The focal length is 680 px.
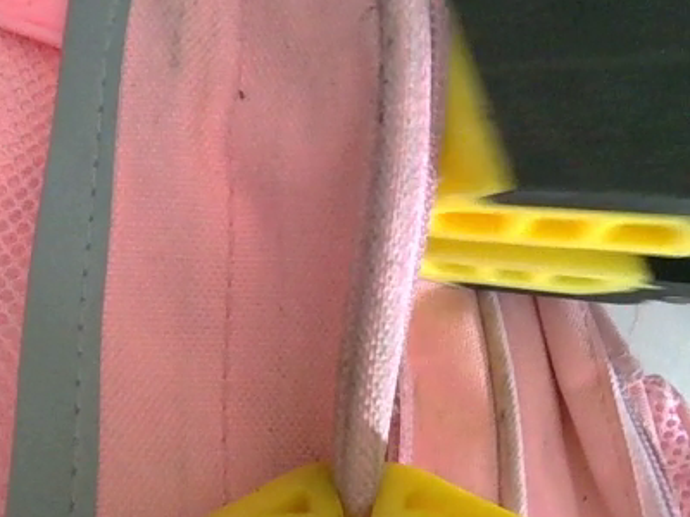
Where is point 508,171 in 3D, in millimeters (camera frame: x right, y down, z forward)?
(20, -11, 82)

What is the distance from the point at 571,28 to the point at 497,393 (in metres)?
0.087

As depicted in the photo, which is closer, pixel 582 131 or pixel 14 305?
pixel 582 131

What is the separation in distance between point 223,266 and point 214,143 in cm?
2.2

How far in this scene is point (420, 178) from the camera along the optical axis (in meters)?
0.086

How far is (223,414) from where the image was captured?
11.3cm

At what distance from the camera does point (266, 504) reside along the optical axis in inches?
3.16

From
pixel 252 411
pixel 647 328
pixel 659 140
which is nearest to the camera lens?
pixel 659 140

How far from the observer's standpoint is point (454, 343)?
148 millimetres

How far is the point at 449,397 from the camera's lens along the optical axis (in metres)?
0.144

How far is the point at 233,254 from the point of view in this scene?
11.8 centimetres

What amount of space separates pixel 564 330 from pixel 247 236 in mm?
85

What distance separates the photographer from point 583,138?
8.2 cm

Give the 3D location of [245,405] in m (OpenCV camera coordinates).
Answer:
(-0.016, 0.024, 0.113)

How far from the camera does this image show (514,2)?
8.7cm

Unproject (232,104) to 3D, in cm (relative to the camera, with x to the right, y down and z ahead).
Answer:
(-2.0, -2.8, 12.1)

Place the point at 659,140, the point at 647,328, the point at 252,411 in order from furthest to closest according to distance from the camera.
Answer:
the point at 647,328, the point at 252,411, the point at 659,140

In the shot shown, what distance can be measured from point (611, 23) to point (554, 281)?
5.3cm

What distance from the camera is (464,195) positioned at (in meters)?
0.086

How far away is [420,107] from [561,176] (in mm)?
20

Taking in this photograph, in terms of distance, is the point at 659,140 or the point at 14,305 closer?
the point at 659,140
